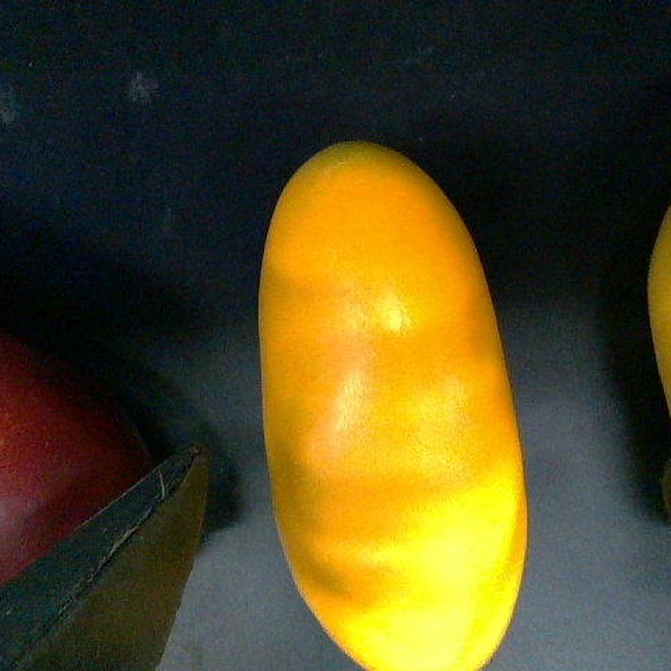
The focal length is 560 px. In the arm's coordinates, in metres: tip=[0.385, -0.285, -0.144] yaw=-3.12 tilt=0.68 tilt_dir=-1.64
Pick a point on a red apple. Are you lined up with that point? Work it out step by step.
Red apple: pixel (10, 460)
Where the gripper would land if it went straight down: (427, 465)
Error right in the image ≈ -0.081 m
Error up in the image ≈ -0.001 m
Image right, in the arm's axes = (cos(yaw), sin(yaw)) = (cos(-3.12), sin(-3.12)) = (-1.000, -0.022)
Image up, in the arm's axes = (-sin(yaw), cos(yaw)) = (0.022, -1.000)
Move = error right × image right + error up × image up = -0.081 × (-1.000, -0.022) + (-0.001) × (0.022, -1.000) = (0.081, 0.003) m
Target = tip + move = (0.385, -0.285) + (0.081, 0.003) = (0.466, -0.282) m
Distance to move = √(0.081² + 0.003²) = 0.081 m
Lined up (within 0.02 m)? 0.081 ≥ 0.02, so no
